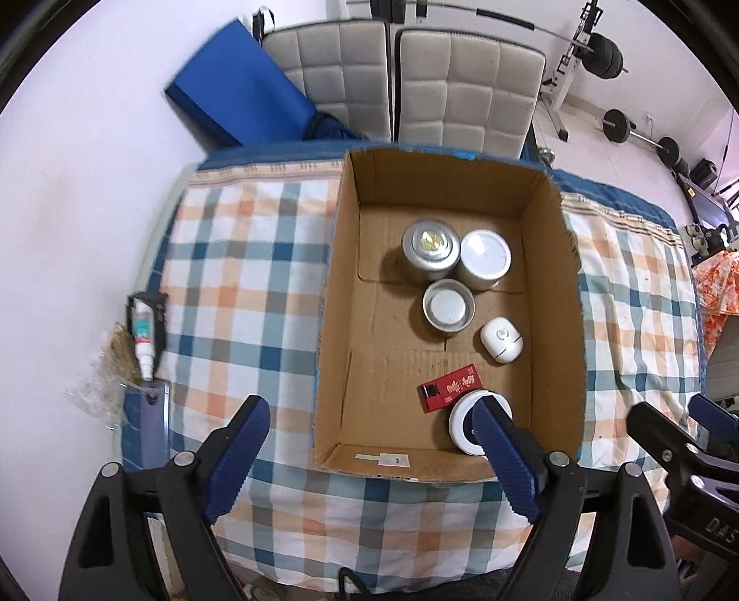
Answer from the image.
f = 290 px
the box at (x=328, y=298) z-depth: 10.3 in
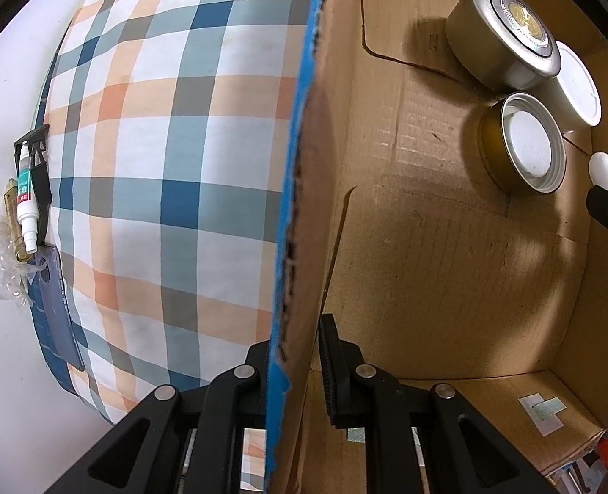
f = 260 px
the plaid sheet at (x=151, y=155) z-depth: 5.7 in
